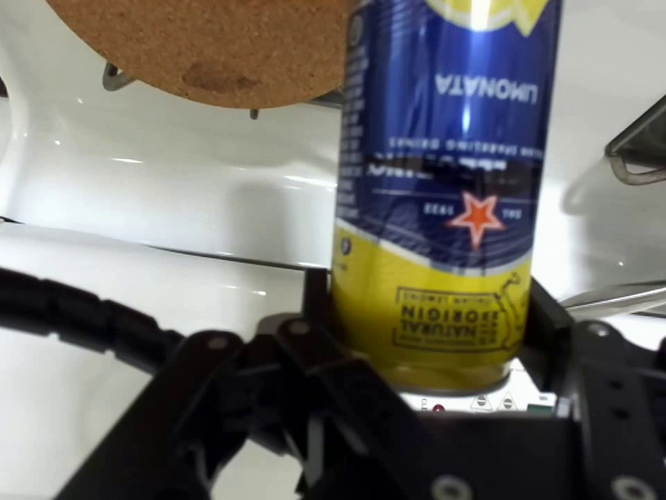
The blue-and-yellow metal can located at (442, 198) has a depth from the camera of 12 centimeters.
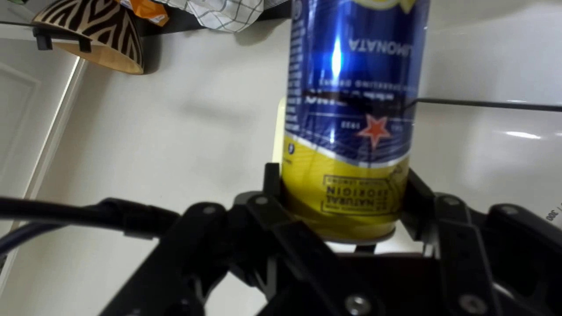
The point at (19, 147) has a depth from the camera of 122 centimeters.
